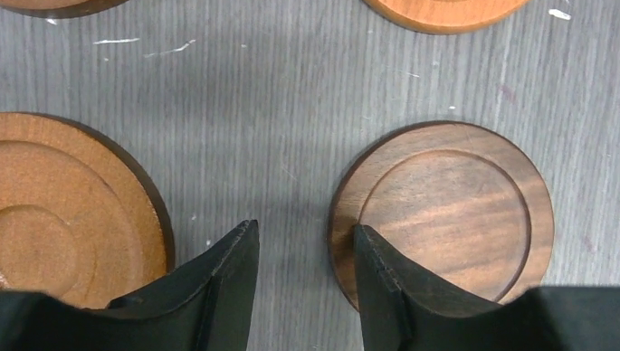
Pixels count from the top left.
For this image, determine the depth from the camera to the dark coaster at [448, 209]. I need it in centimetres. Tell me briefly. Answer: The depth is 15.3 centimetres.
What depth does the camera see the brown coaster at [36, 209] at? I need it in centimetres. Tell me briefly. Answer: The depth is 15.0 centimetres.
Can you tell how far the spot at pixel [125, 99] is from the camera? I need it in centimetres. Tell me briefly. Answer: Estimated at 15.2 centimetres.
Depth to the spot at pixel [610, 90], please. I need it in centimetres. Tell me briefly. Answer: Maybe 15.5 centimetres.
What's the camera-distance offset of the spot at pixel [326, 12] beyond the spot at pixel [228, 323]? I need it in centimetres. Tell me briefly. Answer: About 5.5 centimetres.
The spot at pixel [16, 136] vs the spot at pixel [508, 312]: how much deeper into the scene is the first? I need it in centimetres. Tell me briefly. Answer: It's 10.3 centimetres deeper.
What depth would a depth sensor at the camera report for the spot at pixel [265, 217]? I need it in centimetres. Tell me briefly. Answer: Approximately 15.8 centimetres.
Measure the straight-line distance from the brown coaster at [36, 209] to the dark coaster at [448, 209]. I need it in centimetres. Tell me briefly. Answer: Roughly 16.0 centimetres.
